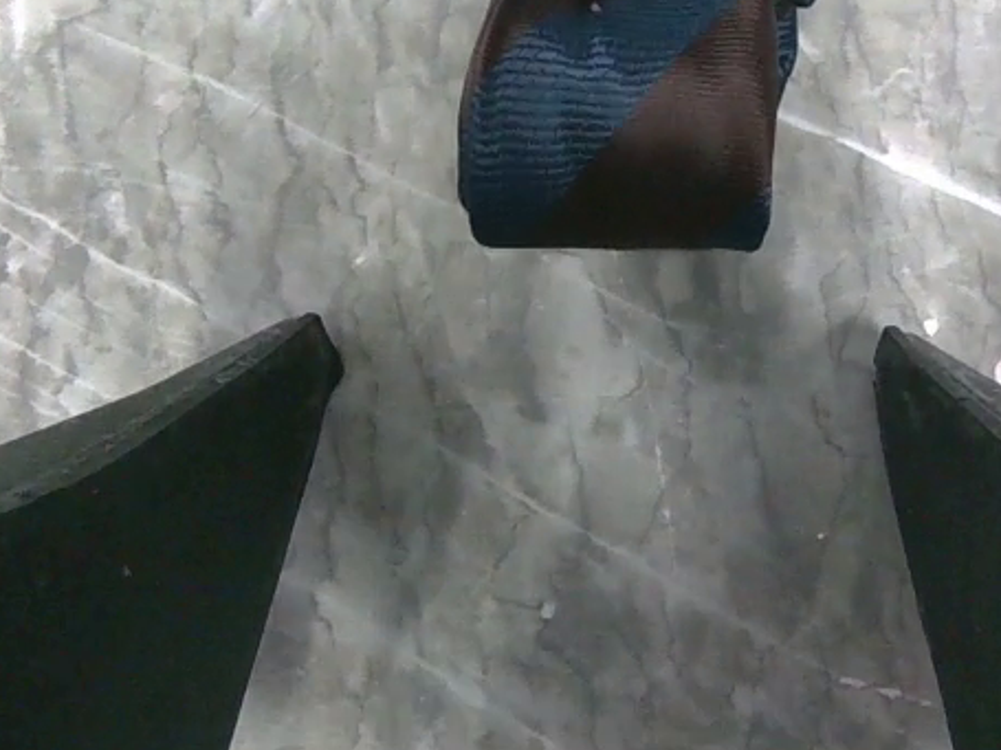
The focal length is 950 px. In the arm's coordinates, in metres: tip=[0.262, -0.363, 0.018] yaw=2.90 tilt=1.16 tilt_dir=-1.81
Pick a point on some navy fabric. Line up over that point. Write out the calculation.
Navy fabric: pixel (566, 84)
Going straight down, the gripper lands at: (600, 355)
Offset right in the image ~ -0.002 m
Offset up in the image ~ 0.030 m
Image right, in the arm's axes = (cos(yaw), sin(yaw)) = (cos(2.90), sin(2.90)) = (-0.971, 0.239)
Image up, in the arm's axes = (-sin(yaw), cos(yaw)) = (-0.239, -0.971)
Move = offset right * image right + offset up * image up = -0.002 * (-0.971, 0.239) + 0.030 * (-0.239, -0.971) = (-0.005, -0.030) m
New position = tip + move = (0.262, -0.363) + (-0.005, -0.030) = (0.257, -0.393) m
Distance to move = sqrt((-0.005)**2 + (-0.030)**2) = 0.030 m
Lined up before moving (within 0.02 m)? 0.030 >= 0.02, so no
